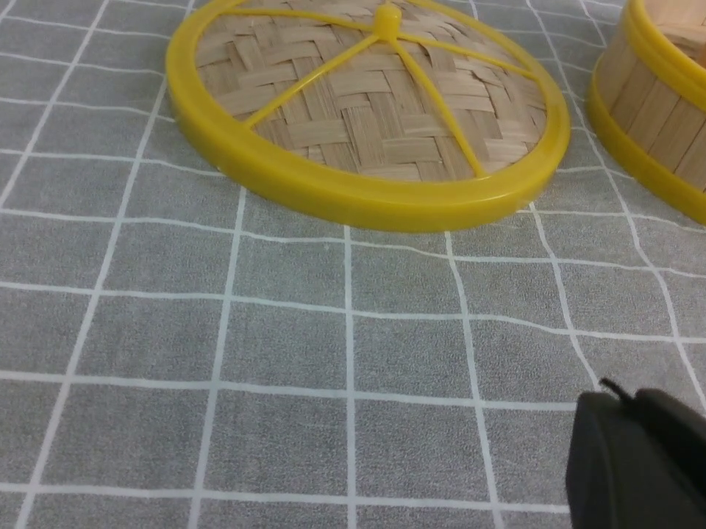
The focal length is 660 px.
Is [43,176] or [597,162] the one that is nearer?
[43,176]

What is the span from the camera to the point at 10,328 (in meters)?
0.234

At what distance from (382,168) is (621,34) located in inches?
7.43

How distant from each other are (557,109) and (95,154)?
0.807ft

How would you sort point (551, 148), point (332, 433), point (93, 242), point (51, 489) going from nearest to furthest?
point (51, 489) → point (332, 433) → point (93, 242) → point (551, 148)

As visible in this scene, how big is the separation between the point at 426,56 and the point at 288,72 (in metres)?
0.076

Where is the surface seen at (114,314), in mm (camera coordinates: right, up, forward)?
(-87, -18, 245)

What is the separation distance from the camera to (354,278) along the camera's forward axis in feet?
0.914

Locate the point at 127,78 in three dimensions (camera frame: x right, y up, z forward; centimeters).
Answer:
(-11.8, 9.7, 35.3)

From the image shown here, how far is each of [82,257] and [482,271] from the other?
6.56 inches

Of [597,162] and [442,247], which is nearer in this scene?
[442,247]

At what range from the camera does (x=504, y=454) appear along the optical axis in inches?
9.09

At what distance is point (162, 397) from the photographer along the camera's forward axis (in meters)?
0.224

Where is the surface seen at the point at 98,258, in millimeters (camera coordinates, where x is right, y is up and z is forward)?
(-99, 2, 263)

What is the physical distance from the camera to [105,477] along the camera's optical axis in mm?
202

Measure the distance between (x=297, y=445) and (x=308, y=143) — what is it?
145 mm

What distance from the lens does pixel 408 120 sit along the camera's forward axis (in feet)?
1.068

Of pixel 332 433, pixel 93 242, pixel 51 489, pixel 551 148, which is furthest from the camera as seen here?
pixel 551 148

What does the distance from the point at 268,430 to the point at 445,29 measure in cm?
26.3

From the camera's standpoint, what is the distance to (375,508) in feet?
0.686

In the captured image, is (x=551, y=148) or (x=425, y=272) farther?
(x=551, y=148)

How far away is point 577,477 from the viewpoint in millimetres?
112

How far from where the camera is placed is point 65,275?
25.4cm
